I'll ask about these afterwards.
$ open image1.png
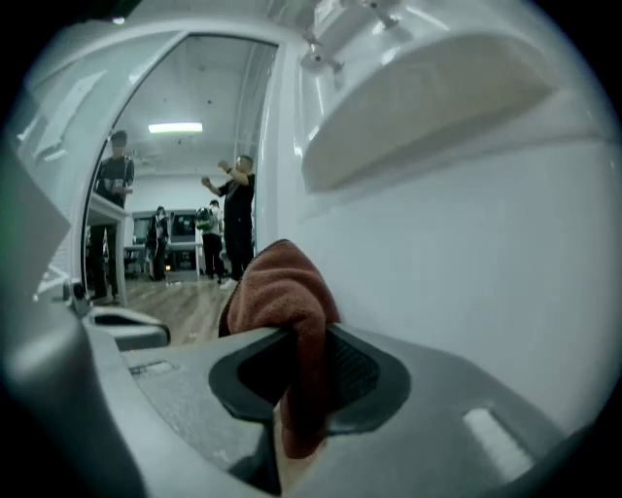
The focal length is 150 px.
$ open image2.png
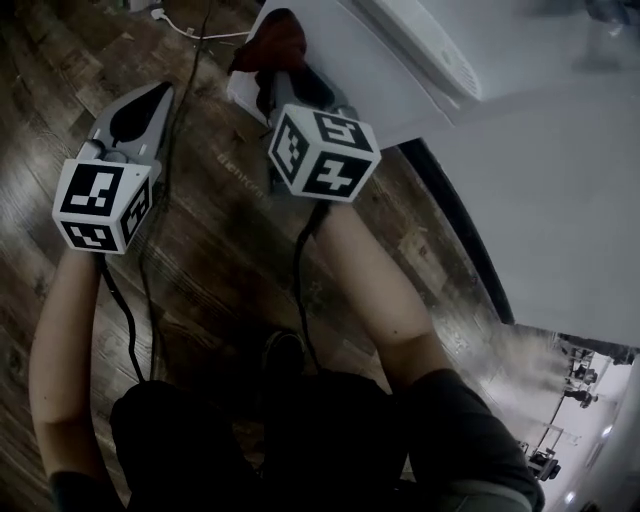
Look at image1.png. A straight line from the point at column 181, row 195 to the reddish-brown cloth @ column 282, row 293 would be 5.1 m long.
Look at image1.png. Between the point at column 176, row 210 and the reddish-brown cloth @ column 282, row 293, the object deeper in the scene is the point at column 176, row 210.
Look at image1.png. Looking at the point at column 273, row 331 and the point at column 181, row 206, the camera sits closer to the point at column 273, row 331.
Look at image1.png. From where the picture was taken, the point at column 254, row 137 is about 2.9 m away.
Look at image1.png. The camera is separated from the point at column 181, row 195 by 3.2 m.
